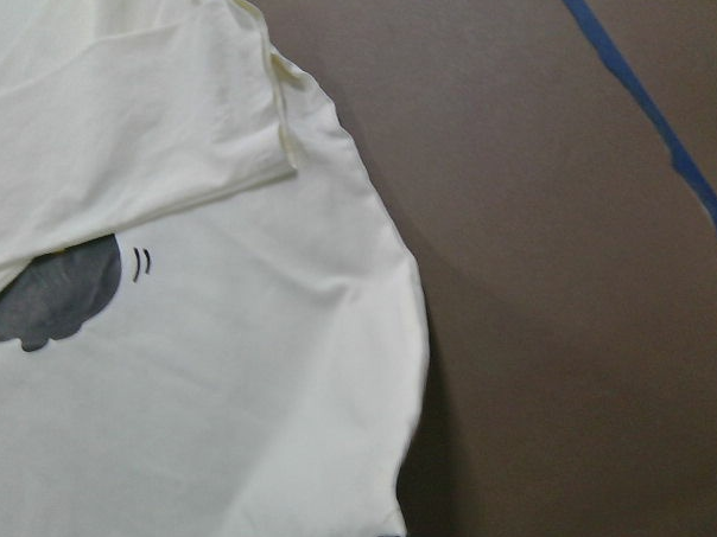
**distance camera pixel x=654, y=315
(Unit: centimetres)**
around 27.0 cm

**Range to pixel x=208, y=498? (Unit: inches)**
around 12.1 in

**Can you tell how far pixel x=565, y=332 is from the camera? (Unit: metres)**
around 0.279 m

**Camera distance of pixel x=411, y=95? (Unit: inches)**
around 12.7 in

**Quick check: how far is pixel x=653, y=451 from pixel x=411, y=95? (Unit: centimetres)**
around 22.6 cm

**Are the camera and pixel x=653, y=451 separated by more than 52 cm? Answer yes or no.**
no

